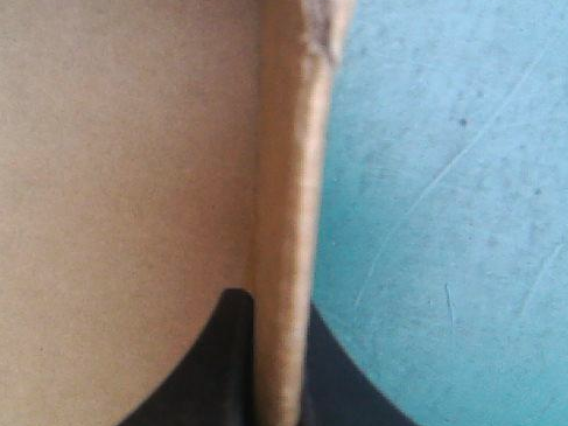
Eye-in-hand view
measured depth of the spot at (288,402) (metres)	0.084
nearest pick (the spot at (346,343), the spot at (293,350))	spot at (293,350)
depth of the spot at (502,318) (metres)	0.185
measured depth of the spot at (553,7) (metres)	0.165
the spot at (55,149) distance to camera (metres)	0.164
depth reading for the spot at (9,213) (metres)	0.169
